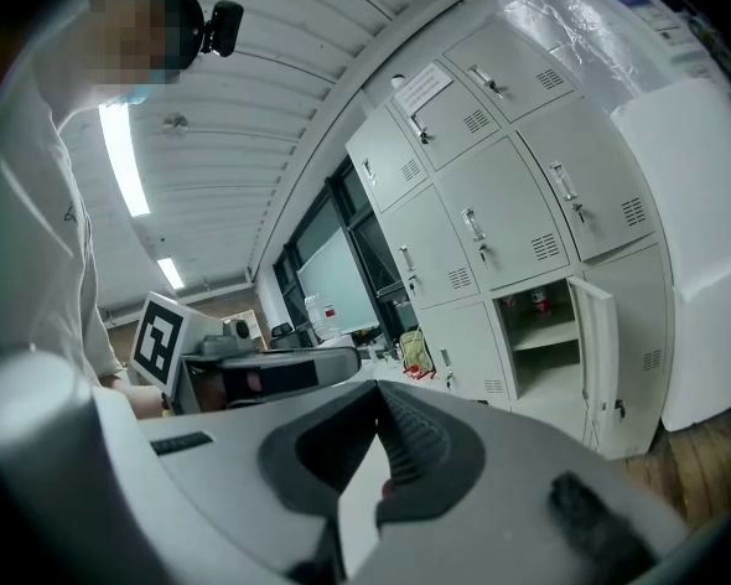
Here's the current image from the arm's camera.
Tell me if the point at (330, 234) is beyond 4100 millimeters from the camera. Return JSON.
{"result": false}
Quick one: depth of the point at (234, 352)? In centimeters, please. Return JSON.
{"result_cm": 14.8}
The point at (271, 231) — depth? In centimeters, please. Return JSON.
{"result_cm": 277.8}
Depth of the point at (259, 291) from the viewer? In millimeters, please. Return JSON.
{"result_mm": 4042}
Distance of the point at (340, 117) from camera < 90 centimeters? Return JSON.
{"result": false}
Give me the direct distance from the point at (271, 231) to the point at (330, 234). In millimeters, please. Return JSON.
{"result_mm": 1087}
